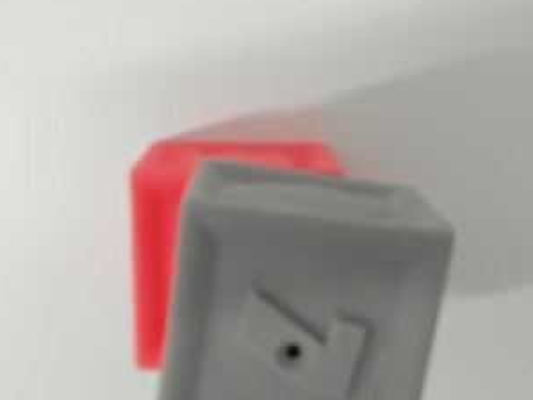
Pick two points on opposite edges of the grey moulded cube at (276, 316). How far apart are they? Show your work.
Physical size ≈ 5.2 cm
Endpoints: (173, 302), (432, 338)
Apparent size = √((432 − 173)² + (338 − 302)²) = 261 px
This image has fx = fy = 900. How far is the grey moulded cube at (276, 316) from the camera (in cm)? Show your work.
Depth = focal length × physical size / apparent size = 900 × 5.2 / 261 = 17.9 cm
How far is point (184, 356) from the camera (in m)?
0.182
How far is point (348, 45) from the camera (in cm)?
26.5
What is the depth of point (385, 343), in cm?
18.0
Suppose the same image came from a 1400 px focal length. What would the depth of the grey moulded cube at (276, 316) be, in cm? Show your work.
Depth = focal length × physical size / apparent size = 1400 × 5.2 / 261 = 27.9 cm
